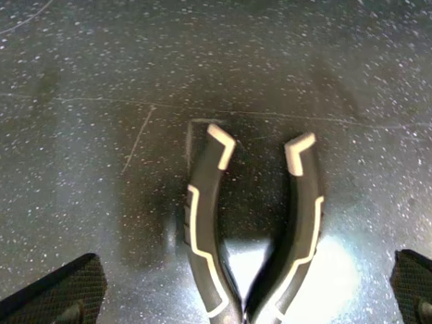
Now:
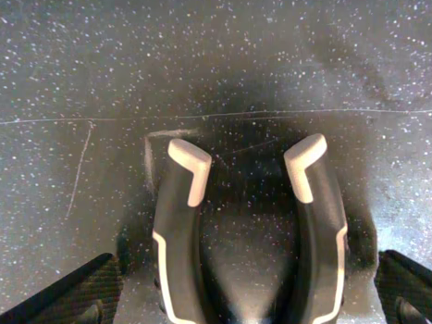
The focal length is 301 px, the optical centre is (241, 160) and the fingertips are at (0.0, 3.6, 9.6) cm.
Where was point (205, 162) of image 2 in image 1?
[233, 140]
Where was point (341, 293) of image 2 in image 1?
[315, 244]
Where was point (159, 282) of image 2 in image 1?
[189, 223]
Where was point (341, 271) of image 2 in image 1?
[317, 228]
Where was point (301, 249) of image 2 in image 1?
[289, 215]
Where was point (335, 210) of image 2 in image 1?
[316, 184]
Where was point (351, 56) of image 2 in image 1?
[336, 83]
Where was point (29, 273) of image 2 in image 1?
[86, 212]
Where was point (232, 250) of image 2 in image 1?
[240, 211]
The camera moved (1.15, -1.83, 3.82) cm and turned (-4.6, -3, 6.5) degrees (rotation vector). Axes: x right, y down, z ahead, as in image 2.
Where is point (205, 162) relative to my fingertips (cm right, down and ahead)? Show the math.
Same point in image 1: (233, 140)
Lens distortion: small
With the camera's turn undone = (233, 140) rotated by (4.6, 3, -6.5) degrees = (245, 116)
Parallax in y = 116 − 162 = -46 px
Pixels from centre = 116 − 160 = -44 px
Depth = (focal length × move down − pixels from centre × move ahead) / parallax = (301 × (-1.83) − (-44) × 3.82) / (-46) = (-550.83 − (-168.08)) / (-46) = -382.75 / (-46) = 8.3 cm
Right of the camera = (x − centre x) × depth / focal length = (205 − 241) × 8.3 / 301 = -1.0 cm
Down from the camera = (y − centre y) × depth / focal length = (162 − 160) × 8.3 / 301 = 0.1 cm
From the fingertips = (right, down, depth) − fingertips = (-1.0, 0.1, 8.3) − (0.0, 3.6, 9.6) = (-1.0, -3.5, -1.3) cm
Would the fingertips close on that exact spot? no
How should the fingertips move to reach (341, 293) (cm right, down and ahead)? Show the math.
Same point in image 1: (315, 244)
Lens distortion: small
With the camera's turn undone = (315, 244) rotated by (4.6, 3, -6.5) degrees = (338, 210)
Parallax in y = 210 − 293 = -83 px
Pixels from centre = 210 − 160 = 50 px
Depth = (focal length × move down − pixels from centre × move ahead) / parallax = (301 × (-1.83) − 50 × 3.82) / (-83) = (-550.83 − 191) / (-83) = -741.83 / (-83) = 8.9 cm
Right of the camera = (x − centre x) × depth / focal length = (341 − 241) × 8.9 / 301 = 3.0 cm
Down from the camera = (y − centre y) × depth / focal length = (293 − 160) × 8.9 / 301 = 3.9 cm
From the fingertips = (right, down, depth) − fingertips = (3.0, 3.9, 8.9) − (0.0, 3.6, 9.6) = (3.0, 0.3, -0.7) cm
Would the fingertips close on that exact spot? maybe
